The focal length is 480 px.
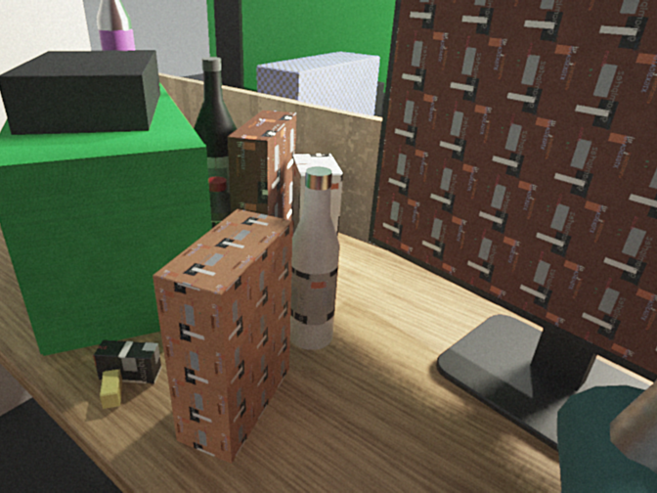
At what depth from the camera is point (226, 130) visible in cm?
77.6

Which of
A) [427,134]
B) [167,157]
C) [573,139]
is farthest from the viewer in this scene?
[427,134]

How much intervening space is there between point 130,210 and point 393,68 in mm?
359

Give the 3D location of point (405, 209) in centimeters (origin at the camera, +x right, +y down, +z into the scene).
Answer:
(10.1, -4.9, 64.9)

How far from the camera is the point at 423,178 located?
0.613 metres

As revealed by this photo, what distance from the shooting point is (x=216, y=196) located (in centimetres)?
72.5

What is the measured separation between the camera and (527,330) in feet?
2.174

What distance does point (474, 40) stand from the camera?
1.684ft

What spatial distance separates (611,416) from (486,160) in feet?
1.011

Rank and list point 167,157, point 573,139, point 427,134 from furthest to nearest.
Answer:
point 427,134 → point 167,157 → point 573,139

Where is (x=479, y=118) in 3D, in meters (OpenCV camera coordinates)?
(0.164, -0.139, 0.536)

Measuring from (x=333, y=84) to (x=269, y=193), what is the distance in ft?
4.201

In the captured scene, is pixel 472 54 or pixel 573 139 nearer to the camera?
pixel 573 139

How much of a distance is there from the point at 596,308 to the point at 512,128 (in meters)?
0.204

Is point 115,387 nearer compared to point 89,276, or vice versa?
point 115,387

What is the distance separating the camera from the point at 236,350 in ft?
1.349

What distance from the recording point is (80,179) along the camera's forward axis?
48.8 centimetres

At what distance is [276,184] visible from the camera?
0.733 meters

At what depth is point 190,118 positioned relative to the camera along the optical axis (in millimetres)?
1308

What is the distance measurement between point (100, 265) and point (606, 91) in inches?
21.58

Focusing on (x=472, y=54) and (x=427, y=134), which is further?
(x=427, y=134)

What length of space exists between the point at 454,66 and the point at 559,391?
15.19 inches

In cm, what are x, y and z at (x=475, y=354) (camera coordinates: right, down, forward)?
(18.2, 13.5, 61.2)
